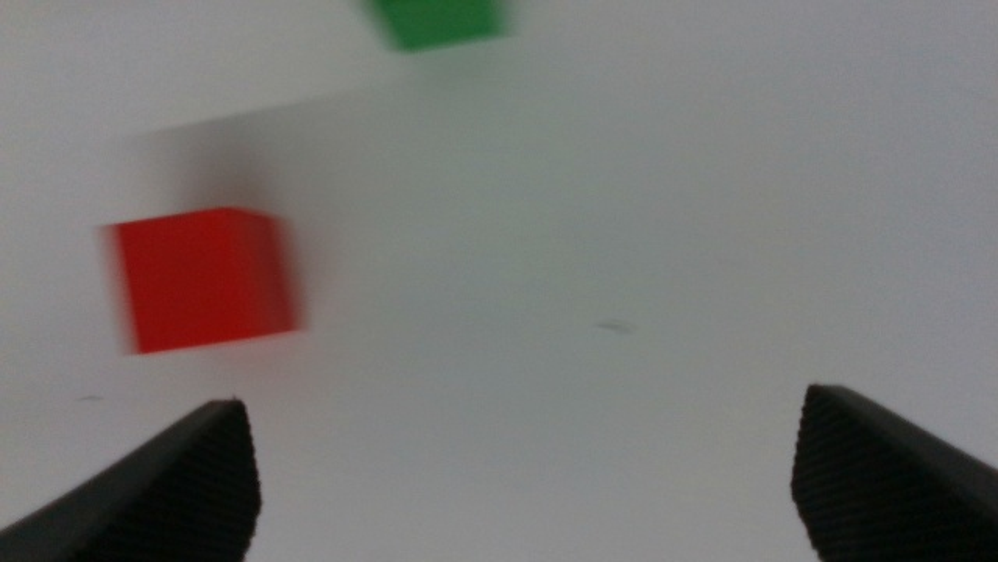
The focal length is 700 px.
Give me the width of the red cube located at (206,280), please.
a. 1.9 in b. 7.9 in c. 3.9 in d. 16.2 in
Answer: a. 1.9 in
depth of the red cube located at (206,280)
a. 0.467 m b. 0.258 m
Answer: b. 0.258 m
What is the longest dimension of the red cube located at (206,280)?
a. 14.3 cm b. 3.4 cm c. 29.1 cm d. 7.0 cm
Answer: d. 7.0 cm
